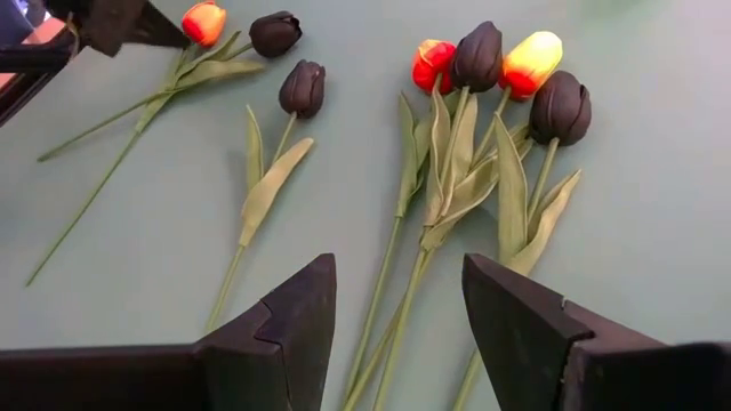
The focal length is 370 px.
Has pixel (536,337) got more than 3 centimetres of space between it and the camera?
yes
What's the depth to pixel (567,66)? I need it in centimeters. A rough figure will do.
25
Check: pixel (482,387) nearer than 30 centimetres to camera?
yes
